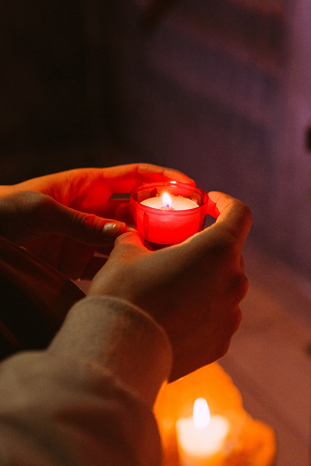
Quick one: depth of the red candle holder at x=168, y=219? A rough figure will do. Spell it out.

three hundred sixty-seven millimetres

Before I do anything, I need to know how wide the red candle holder at x=168, y=219 is. A rough figure will do. Spell it out.

fifty millimetres

